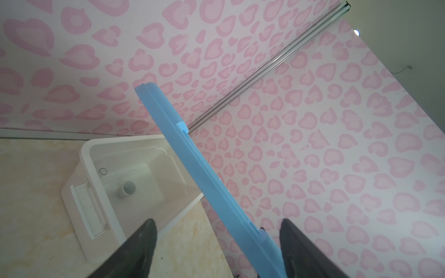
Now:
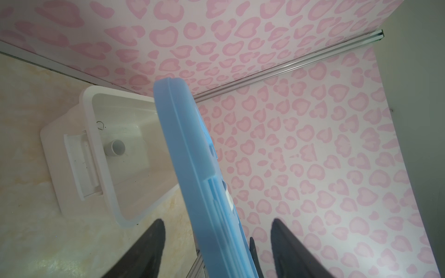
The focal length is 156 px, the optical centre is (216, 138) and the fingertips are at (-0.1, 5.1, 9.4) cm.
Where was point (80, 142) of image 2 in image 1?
[86, 189]
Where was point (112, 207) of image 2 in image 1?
[118, 239]
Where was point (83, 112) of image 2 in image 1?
[83, 163]
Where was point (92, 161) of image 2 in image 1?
[97, 202]
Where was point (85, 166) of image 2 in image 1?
[93, 209]
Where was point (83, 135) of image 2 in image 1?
[87, 183]
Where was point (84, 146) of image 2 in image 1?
[89, 192]
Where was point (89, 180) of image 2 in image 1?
[98, 220]
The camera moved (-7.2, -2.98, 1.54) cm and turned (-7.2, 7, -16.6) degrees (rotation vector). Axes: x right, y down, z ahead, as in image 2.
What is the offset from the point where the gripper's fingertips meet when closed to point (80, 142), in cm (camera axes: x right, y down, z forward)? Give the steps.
In image 1: (86, 189)
Lens distortion: small
With the camera's turn undone = (86, 189) rotated by (7.2, -7, 16.6) degrees = (45, 128)
Shift in x = 45 - 80 = -35 px
Pixels from centre = 45 - 216 = -171 px
Depth = (focal length * move right - pixels from centre * move ahead) / shift = (156 * (-7.2) - (-171) * 1.54) / (-35) = (-1123.2 - (-263.34)) / (-35) = -859.86 / (-35) = 24.6 cm
Right of the camera = (x - centre x) * depth / focal length = (80 - 216) * 24.6 / 156 = -21.4 cm
Down from the camera = (y - centre y) * depth / focal length = (142 - 138) * 24.6 / 156 = 0.6 cm
Offset = (right, down, depth) - fingertips = (-21.4, 0.6, 24.6) - (-0.1, 5.1, 9.4) = (-21.3, -4.5, 15.2) cm
Between the fingers? no
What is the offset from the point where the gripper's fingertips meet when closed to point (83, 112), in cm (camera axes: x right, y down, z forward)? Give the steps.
In image 1: (83, 163)
Lens distortion: small
With the camera's turn undone = (83, 163) rotated by (7.2, -7, 16.6) degrees = (47, 98)
Shift in x = 47 - 83 = -36 px
Pixels from centre = 47 - 216 = -169 px
Depth = (focal length * move right - pixels from centre * move ahead) / shift = (156 * (-7.2) - (-169) * 1.54) / (-36) = (-1123.2 - (-260.26)) / (-36) = -862.94 / (-36) = 24.0 cm
Right of the camera ≈ -20.5 cm
Down from the camera ≈ -3.8 cm
Offset = (right, down, depth) - fingertips = (-20.5, -3.8, 24.0) - (-0.1, 5.1, 9.4) = (-20.4, -8.9, 14.6) cm
Between the fingers? no
